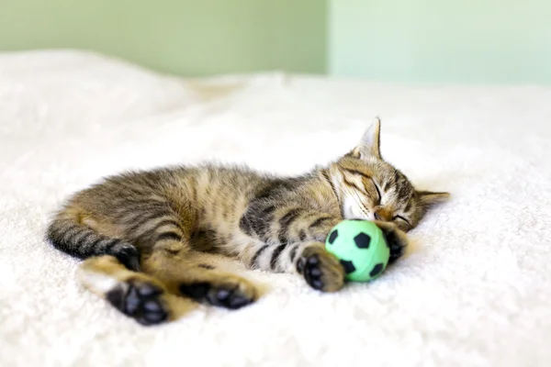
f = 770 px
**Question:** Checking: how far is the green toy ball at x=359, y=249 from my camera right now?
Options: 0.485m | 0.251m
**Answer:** 0.485m

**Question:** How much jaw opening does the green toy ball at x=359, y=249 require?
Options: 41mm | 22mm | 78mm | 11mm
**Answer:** 41mm

